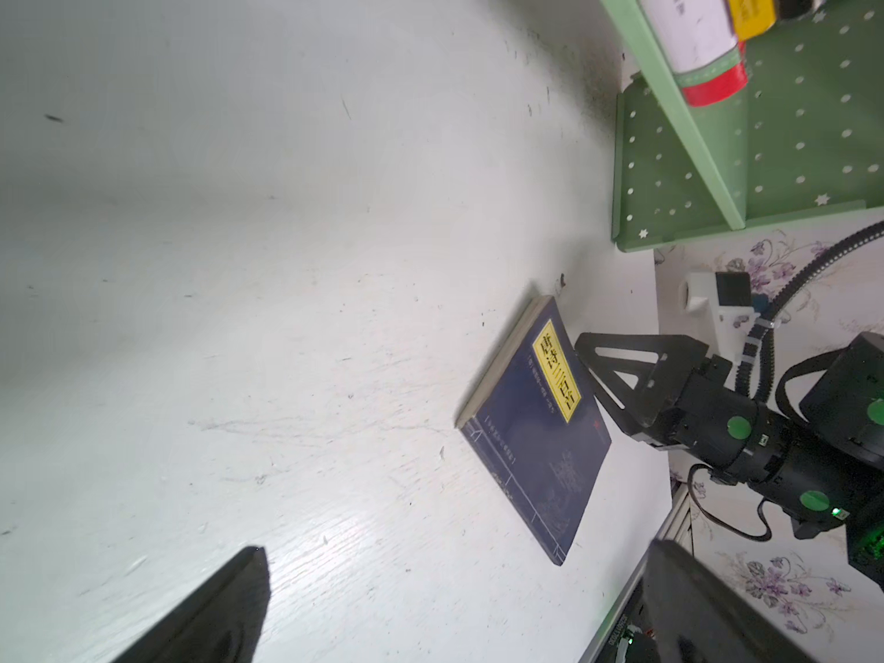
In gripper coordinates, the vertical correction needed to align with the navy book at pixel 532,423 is 102 millimeters down.
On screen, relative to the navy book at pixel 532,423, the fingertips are lower.
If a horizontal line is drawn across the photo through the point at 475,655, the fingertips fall above it.
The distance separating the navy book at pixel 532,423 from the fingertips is 220 millimeters.
